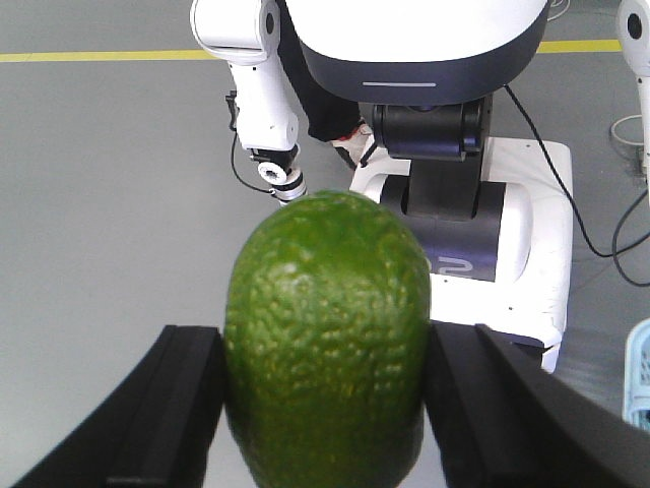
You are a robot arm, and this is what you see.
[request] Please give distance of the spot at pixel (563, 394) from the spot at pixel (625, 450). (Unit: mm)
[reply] 16 mm
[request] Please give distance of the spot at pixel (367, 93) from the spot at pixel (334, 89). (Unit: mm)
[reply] 41 mm
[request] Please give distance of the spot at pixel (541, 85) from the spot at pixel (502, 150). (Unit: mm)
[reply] 604 mm
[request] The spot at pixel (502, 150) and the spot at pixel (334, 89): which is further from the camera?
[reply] The spot at pixel (502, 150)
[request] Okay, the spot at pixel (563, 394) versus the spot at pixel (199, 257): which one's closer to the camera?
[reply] The spot at pixel (563, 394)
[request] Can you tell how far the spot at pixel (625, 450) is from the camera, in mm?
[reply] 69 mm
